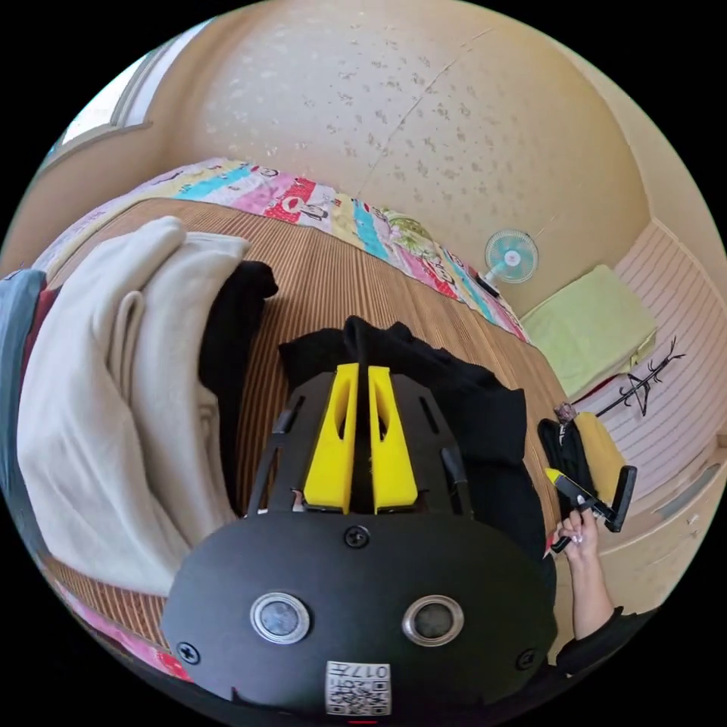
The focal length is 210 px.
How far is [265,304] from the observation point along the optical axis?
0.296m

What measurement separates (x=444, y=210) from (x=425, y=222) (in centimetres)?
15.8

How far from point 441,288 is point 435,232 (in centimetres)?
79.0

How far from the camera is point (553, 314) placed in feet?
5.211

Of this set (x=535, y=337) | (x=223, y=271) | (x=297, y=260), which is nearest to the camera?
(x=223, y=271)

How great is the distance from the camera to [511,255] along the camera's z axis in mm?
1066

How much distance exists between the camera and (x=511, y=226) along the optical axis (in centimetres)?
113.8

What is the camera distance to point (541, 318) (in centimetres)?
169.3

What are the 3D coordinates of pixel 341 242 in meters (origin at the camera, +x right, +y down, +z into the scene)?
(-0.079, -0.380, 0.575)

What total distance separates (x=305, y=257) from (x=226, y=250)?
31.9cm

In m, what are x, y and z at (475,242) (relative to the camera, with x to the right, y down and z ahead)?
(0.786, -0.920, 1.276)

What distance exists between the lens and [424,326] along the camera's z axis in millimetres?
505

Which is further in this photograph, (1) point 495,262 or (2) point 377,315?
(1) point 495,262

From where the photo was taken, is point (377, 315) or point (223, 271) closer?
point (223, 271)

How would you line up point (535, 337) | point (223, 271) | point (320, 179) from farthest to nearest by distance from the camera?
point (535, 337)
point (320, 179)
point (223, 271)

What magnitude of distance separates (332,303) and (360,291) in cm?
10.5

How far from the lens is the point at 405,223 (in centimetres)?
100.8

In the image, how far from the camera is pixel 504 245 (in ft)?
3.477

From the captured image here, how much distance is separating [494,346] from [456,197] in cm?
106.8

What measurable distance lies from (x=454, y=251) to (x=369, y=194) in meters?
0.720

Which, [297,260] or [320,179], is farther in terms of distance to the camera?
[320,179]

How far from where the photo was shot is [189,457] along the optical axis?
0.080 metres

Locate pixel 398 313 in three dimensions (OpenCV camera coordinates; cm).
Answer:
(7.2, -13.1, 48.2)
